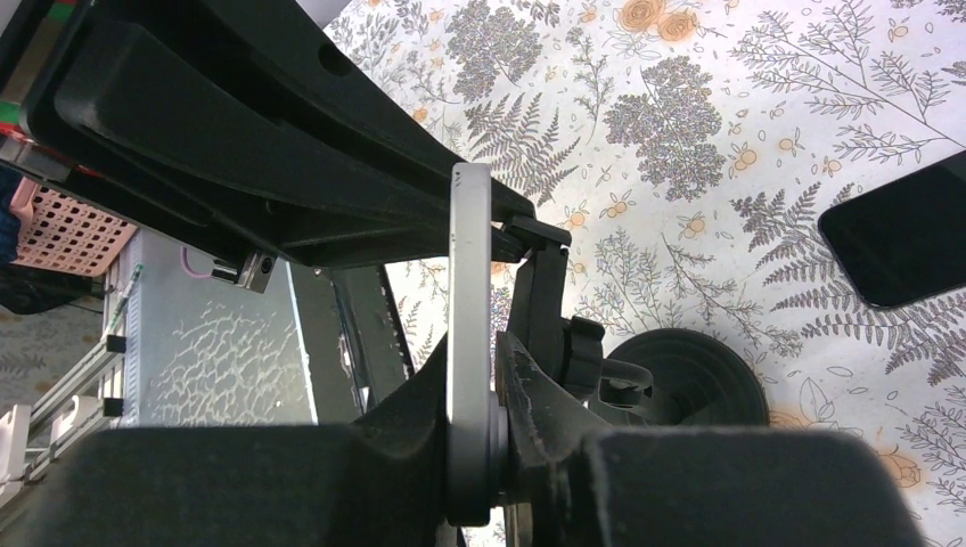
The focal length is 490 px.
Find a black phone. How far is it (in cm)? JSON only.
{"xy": [893, 233], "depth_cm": 28.8}
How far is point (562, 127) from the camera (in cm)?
44.5
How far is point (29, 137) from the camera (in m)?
0.095
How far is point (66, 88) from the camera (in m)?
0.093
